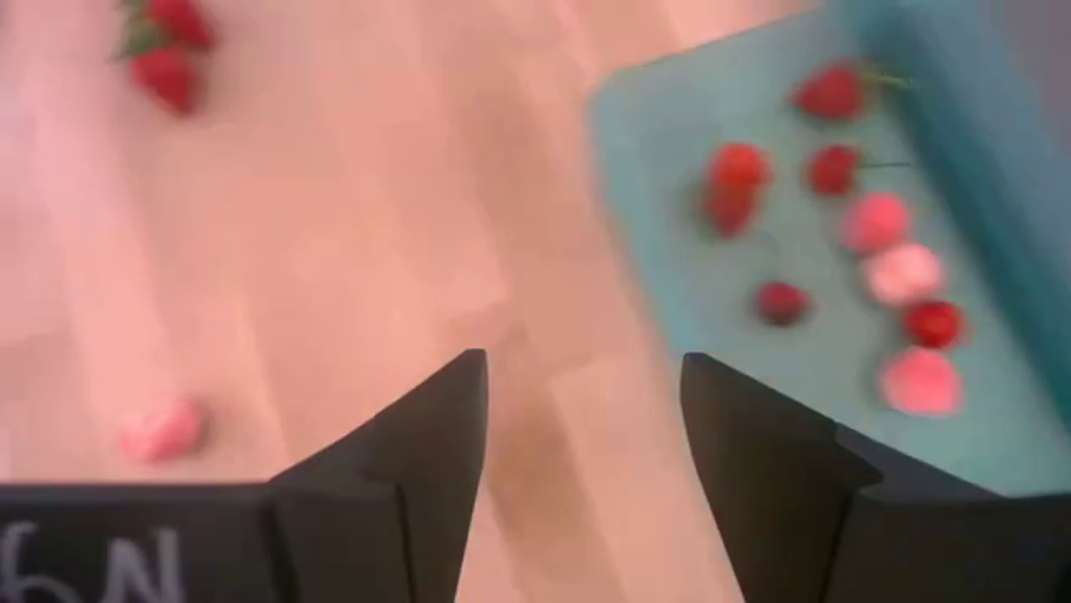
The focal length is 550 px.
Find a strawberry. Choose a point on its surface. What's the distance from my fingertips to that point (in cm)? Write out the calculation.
Where the fingertips would meet: pixel (586, 391), depth: about 10.9 cm
Strawberry: pixel (827, 97), depth: about 29.3 cm
Ahead = object depth - fingertip depth = 29.3 - 10.9 = 18.4 cm
Right of the fingertips: about 14.9 cm
Down from the fingertips: about -12.7 cm
Total distance = sqrt(ahead^2 + right^2 + down^2) = sqrt(18.4^2 + 14.9^2 + (-12.7)^2) = 26.9 cm
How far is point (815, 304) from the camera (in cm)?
28.9
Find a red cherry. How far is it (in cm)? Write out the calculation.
Pixel: (931, 317)
Edges: (933, 302), (933, 347)
Apparent size = 347 - 302 = 45 px
Physical size: about 2.3 cm
Depth = focal length * physical size / apparent size = 550 * 2.3 / 45 = 28.1 cm
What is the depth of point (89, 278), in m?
0.30
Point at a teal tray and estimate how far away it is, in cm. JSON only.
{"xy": [686, 103], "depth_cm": 28.5}
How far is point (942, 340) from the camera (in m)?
0.27
